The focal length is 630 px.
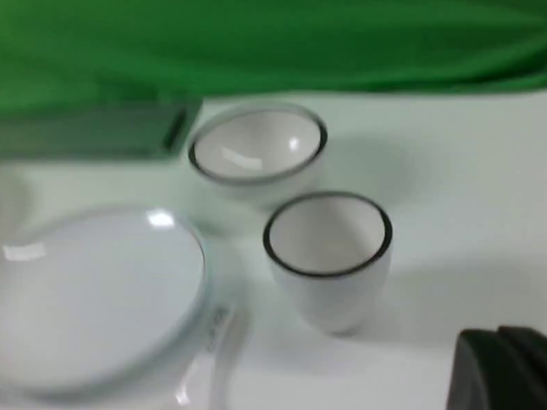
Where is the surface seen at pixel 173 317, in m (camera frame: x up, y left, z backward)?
(-0.075, 0.067, -0.417)

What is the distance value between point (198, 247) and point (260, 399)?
0.127 m

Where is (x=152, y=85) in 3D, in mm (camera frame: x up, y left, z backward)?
(131, 131, -684)

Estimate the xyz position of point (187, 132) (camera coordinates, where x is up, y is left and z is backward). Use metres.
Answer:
(0.073, 0.086, -0.628)

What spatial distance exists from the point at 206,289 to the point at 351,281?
13.5 cm

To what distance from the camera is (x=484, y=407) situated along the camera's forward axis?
88 millimetres

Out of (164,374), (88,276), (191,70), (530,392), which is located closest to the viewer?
(530,392)

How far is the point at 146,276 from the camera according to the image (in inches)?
18.18

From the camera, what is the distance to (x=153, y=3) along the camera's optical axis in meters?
0.630

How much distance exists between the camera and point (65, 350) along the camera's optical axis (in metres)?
0.419

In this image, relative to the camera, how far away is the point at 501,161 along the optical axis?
1.700 ft

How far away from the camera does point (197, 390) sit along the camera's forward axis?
383mm

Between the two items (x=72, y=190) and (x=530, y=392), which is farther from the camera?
(x=72, y=190)

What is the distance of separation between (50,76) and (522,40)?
0.494m

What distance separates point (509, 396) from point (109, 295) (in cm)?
39.7

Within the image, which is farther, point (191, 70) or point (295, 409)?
point (191, 70)

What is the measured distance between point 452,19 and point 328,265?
312mm

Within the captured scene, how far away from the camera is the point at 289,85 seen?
0.657 metres

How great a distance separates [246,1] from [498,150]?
0.906 feet

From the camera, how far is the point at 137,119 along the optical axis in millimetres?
660

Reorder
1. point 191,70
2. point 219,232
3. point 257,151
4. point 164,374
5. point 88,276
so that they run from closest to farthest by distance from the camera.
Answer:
point 164,374
point 88,276
point 219,232
point 257,151
point 191,70

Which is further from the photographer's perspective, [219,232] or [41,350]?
[219,232]

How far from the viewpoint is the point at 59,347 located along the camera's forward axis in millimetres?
422
